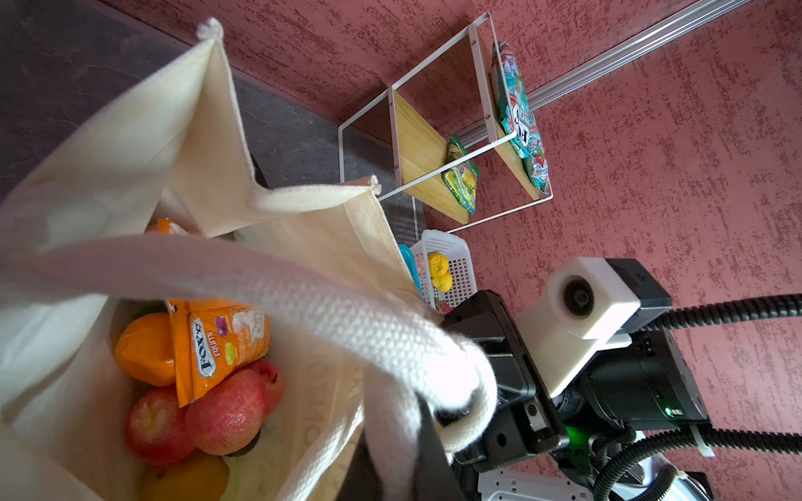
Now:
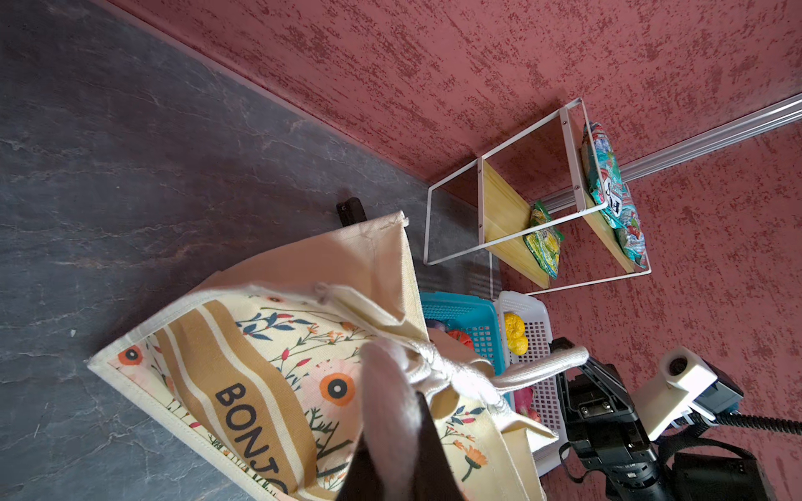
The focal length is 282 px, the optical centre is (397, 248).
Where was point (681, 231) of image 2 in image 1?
[575, 156]
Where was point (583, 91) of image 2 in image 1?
[490, 5]
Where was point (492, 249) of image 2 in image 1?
[411, 191]
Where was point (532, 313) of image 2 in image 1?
[455, 251]
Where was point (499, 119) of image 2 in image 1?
[406, 39]
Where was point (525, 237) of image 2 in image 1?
[443, 175]
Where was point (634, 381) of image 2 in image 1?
[539, 295]
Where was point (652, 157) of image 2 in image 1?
[554, 83]
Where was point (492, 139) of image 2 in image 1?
[401, 65]
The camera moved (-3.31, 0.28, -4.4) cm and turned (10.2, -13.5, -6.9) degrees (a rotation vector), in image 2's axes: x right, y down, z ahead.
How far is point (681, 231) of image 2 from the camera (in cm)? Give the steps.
In image 1: (575, 156)
Lens distortion: small
Corrected for the turn = (575, 156) rotated by (-10.2, 13.5, 6.9) degrees = (685, 226)
Disparity in y = 226 - 231 = -5 px, too small to triangulate
Depth ≈ 65.3 cm
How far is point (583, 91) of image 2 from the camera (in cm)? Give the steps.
In image 1: (490, 5)
Lens distortion: small, but non-square pixels can throw off triangulation
Depth ≈ 50.8 cm
